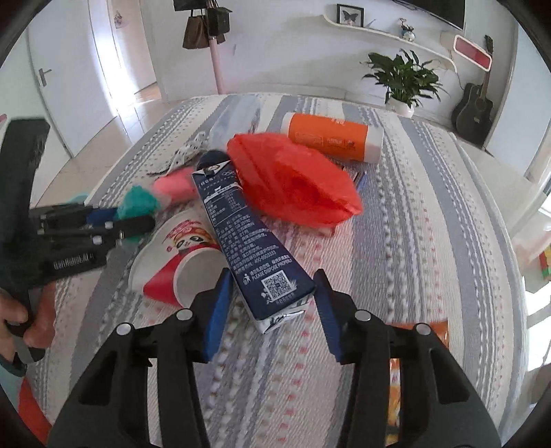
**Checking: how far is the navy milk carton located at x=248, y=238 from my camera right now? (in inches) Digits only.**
5

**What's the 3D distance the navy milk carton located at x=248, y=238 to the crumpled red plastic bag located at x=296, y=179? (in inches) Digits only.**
2

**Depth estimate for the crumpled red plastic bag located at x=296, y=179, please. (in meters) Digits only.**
0.14

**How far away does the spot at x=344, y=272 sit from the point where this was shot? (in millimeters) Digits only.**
170

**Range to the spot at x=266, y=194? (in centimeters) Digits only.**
15

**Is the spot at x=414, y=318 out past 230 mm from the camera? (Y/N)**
N.

